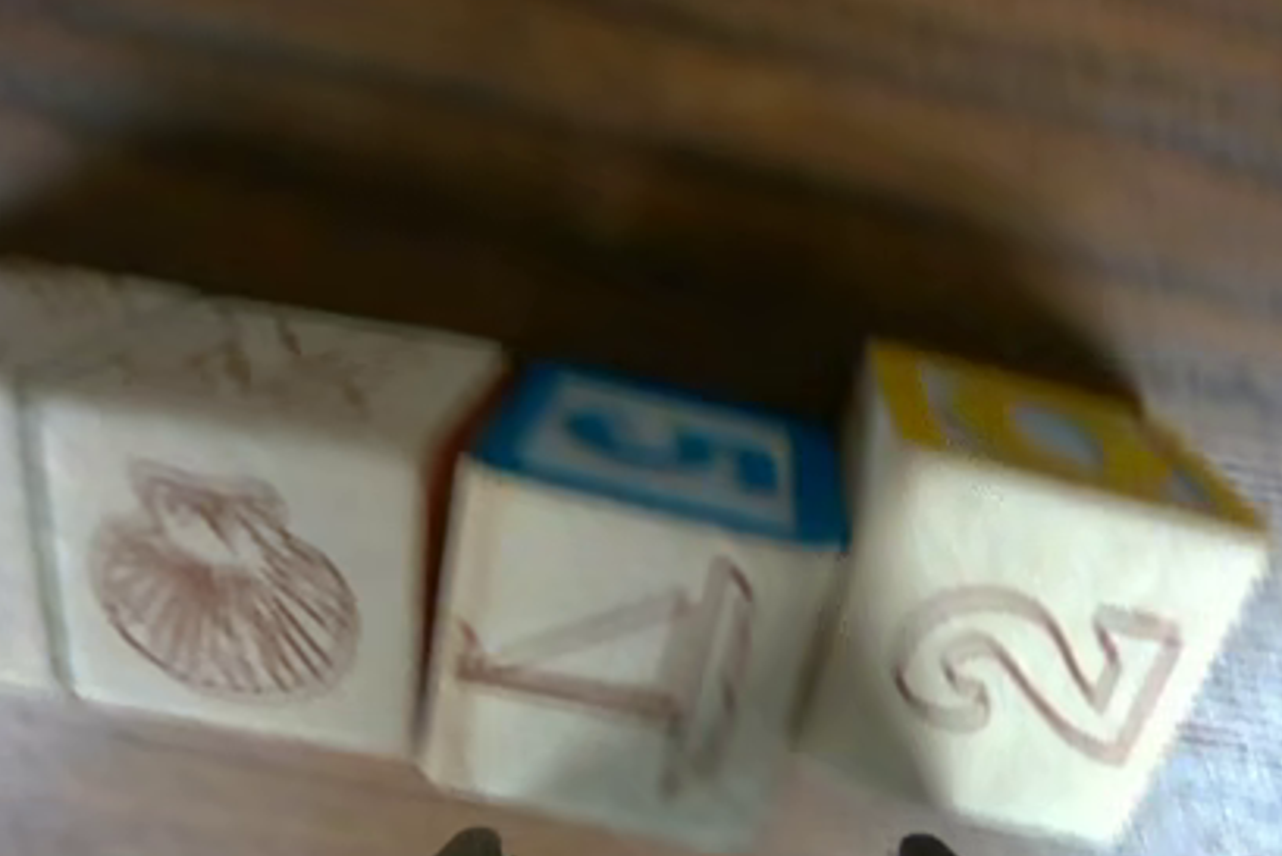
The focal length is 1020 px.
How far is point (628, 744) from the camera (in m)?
0.084
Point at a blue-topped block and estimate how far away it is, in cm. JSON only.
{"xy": [625, 656], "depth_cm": 8.0}
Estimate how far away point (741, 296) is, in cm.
9.9
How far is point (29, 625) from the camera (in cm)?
8.3
